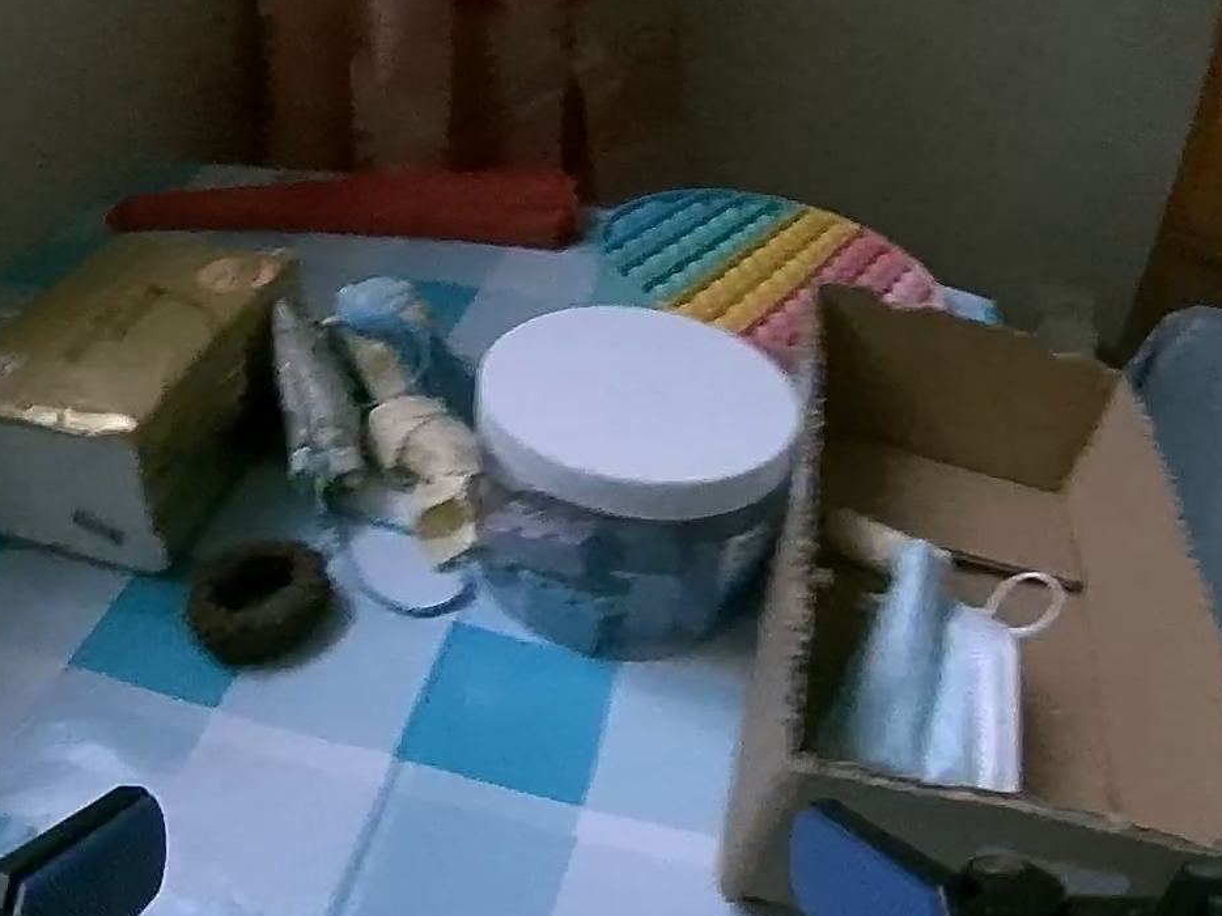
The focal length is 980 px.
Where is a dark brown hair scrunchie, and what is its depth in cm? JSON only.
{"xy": [258, 599], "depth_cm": 30.0}
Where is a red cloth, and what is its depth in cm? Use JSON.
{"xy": [360, 204], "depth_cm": 51.1}
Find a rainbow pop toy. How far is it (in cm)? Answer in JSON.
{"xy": [752, 263], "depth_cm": 48.5}
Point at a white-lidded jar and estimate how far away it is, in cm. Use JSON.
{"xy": [635, 492], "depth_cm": 25.2}
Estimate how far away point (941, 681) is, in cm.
24.6
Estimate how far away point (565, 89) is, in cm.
69.4
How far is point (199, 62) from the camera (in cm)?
61.6
